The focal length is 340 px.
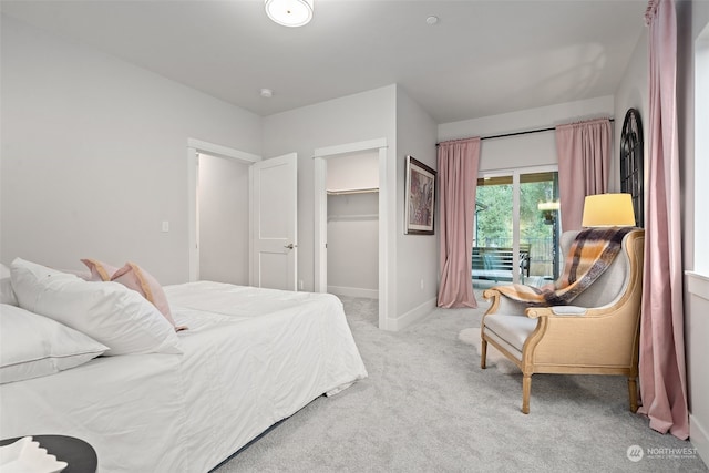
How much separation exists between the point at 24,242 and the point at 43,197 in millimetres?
354

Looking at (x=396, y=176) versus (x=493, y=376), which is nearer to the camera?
(x=493, y=376)

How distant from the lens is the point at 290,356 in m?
1.82

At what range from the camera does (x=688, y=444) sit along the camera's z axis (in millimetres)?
1659

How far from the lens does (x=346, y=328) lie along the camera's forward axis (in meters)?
2.24

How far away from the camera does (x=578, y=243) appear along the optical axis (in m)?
2.48

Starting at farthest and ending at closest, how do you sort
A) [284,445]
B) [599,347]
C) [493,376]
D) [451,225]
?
[451,225]
[493,376]
[599,347]
[284,445]

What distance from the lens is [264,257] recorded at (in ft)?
14.3

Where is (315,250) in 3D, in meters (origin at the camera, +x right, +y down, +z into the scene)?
(-0.48, 0.18, 4.19)

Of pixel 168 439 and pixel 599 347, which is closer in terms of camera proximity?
pixel 168 439

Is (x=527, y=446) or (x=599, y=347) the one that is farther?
(x=599, y=347)

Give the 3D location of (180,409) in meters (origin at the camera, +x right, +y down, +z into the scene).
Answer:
(-0.65, 0.65, 1.28)

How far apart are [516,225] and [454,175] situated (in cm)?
108

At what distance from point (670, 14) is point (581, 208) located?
102 inches

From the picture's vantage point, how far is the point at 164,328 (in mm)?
1299

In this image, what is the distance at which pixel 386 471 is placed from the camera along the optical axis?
1471 millimetres

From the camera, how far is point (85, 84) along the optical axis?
2.88 metres

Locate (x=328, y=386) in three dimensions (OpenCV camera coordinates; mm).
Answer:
(-159, 915, 2094)

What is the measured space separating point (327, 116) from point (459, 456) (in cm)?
359

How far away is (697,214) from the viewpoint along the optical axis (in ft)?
5.44

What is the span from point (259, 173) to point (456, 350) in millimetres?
3143

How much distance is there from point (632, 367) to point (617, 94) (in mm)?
3196

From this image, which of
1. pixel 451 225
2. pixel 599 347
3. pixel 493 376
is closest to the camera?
pixel 599 347
